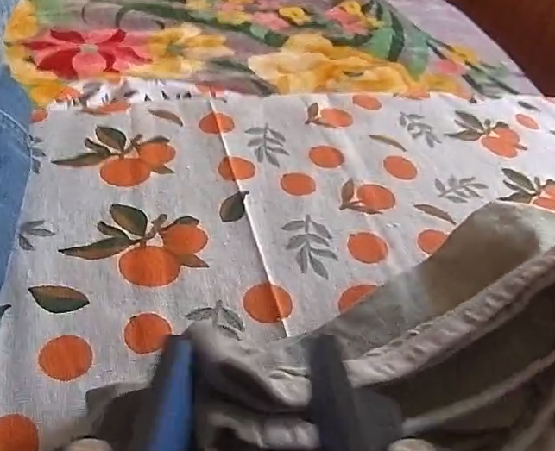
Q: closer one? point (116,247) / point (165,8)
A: point (116,247)
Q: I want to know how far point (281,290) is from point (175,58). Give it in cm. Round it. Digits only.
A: 75
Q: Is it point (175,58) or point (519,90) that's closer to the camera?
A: point (175,58)
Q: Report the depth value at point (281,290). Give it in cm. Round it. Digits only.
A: 23
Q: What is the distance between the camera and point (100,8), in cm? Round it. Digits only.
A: 98
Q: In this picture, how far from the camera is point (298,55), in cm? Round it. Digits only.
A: 97
